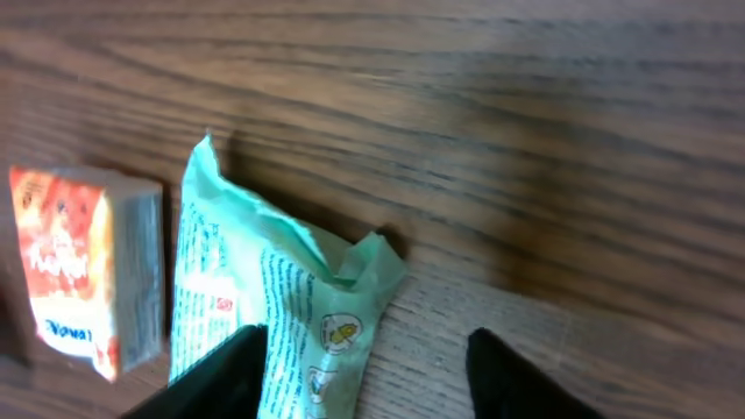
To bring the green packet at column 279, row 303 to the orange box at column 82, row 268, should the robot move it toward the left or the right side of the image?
left
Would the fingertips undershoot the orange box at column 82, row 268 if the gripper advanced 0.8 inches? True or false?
True.
